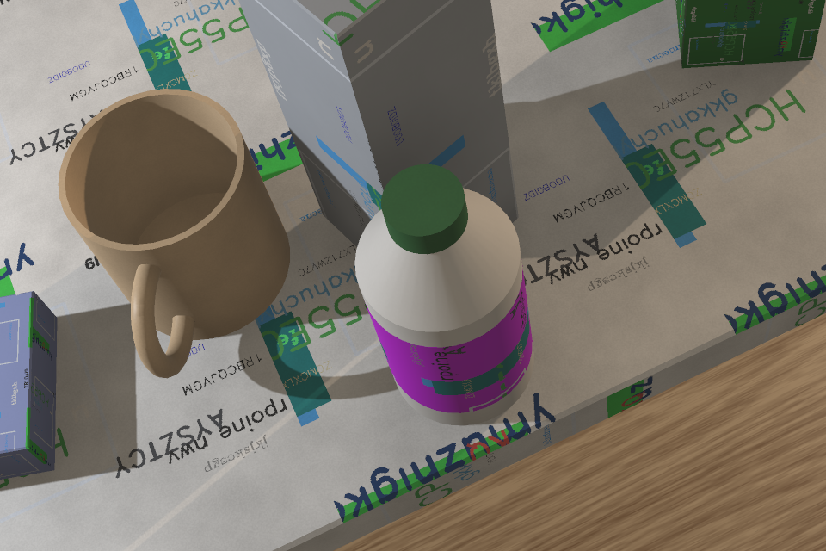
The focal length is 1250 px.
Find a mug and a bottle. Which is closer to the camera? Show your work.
Mug: pixel (163, 193), depth ≈ 61.1 cm
Bottle: pixel (446, 297), depth ≈ 46.0 cm
Comparison: 46.0 < 61.1
Closer to the camera: bottle
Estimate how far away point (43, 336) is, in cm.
58.2
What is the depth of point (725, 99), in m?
0.61
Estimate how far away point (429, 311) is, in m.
0.46
